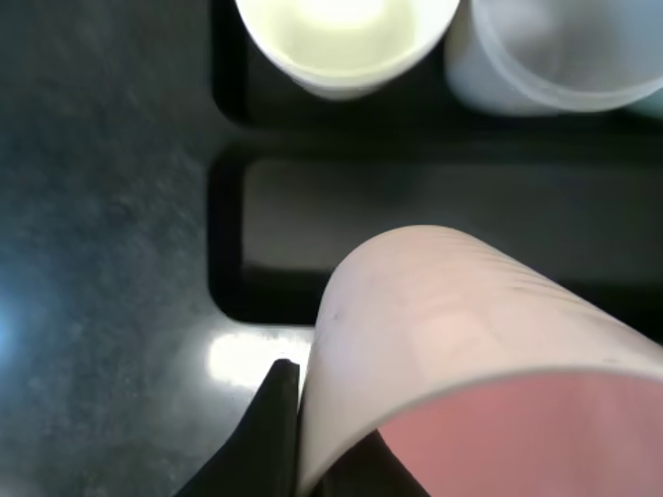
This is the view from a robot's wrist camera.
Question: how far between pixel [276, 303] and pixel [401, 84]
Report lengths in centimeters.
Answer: Around 13.0 cm.

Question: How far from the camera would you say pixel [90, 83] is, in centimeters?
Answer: Somewhere near 22.6 cm.

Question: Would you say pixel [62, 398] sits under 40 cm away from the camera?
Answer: yes

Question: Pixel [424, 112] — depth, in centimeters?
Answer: It's about 23.4 cm away.

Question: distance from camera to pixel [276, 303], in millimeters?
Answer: It's roughly 240 mm from the lens.

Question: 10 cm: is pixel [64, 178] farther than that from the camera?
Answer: yes

